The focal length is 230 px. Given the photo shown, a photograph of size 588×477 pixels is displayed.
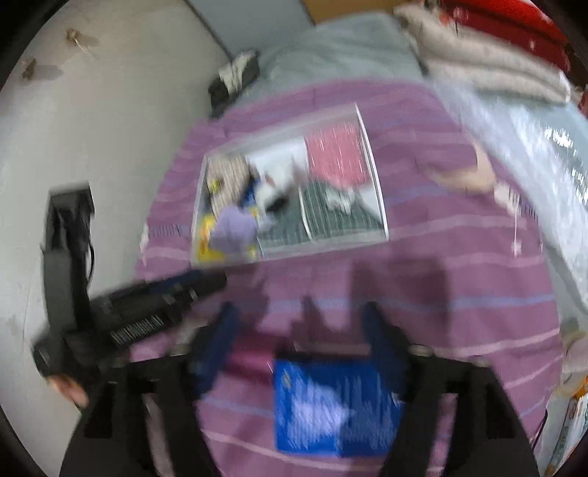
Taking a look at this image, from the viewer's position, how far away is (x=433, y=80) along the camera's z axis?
0.29 meters

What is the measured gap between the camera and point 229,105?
63.3 centimetres

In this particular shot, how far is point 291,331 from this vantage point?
0.22 m

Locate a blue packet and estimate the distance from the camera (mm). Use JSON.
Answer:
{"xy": [334, 407], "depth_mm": 146}

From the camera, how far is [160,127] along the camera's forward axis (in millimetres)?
523

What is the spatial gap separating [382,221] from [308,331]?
0.13 metres

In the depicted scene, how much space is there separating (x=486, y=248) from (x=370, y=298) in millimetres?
131

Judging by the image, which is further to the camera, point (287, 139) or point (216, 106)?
point (216, 106)

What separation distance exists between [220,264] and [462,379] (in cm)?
28.9

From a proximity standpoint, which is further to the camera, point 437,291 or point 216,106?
point 216,106

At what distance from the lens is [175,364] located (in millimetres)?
67

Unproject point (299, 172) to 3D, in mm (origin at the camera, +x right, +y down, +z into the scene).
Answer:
(1, -98, 287)

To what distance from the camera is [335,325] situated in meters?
0.21

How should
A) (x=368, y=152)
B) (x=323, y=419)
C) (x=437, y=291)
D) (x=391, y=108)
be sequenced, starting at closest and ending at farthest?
(x=323, y=419) < (x=437, y=291) < (x=368, y=152) < (x=391, y=108)

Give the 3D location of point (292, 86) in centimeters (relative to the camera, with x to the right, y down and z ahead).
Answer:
(-1.6, -40.6, 47.0)

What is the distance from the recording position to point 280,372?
16.6 centimetres

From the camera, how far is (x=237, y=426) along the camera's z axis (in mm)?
179

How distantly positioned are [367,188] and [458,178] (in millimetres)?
112
